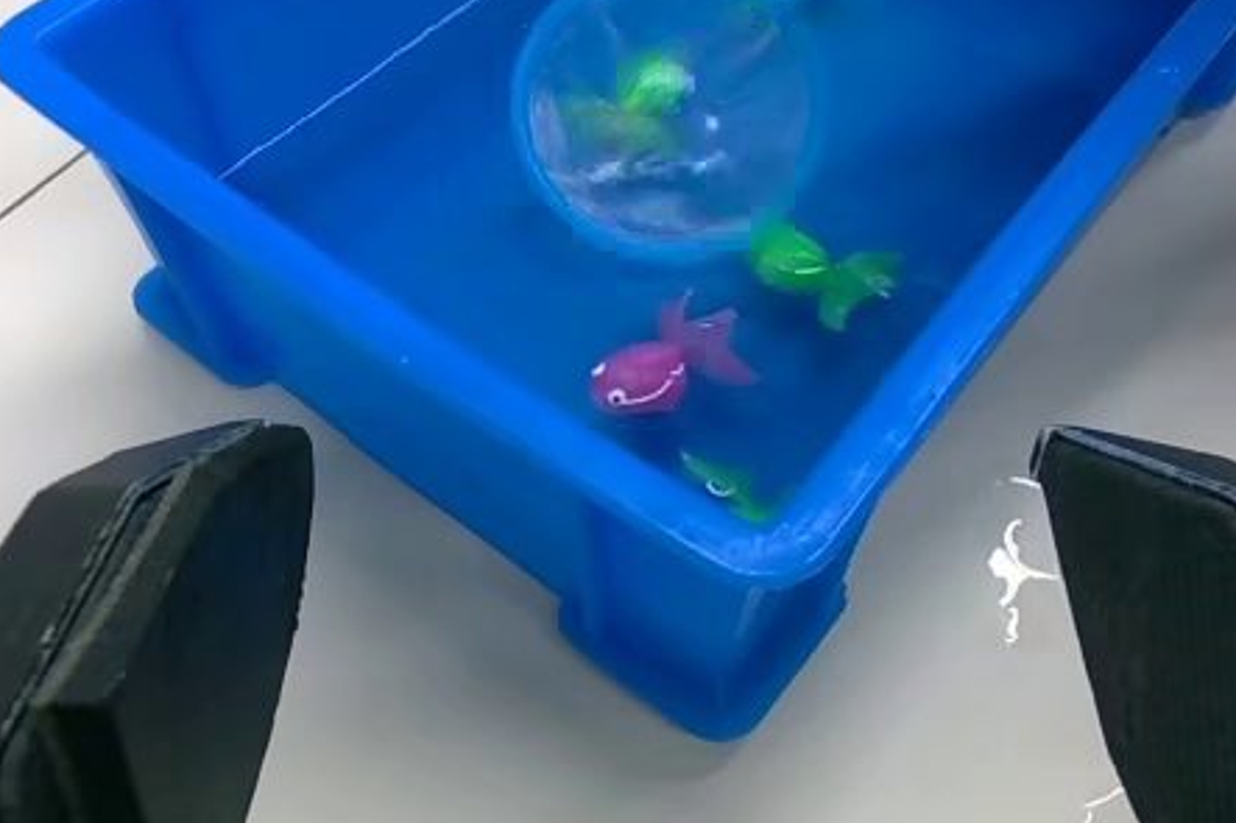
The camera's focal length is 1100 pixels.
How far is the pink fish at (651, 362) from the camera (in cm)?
24.1
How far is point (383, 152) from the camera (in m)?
0.28
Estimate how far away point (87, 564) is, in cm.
6.6
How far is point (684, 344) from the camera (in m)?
0.24
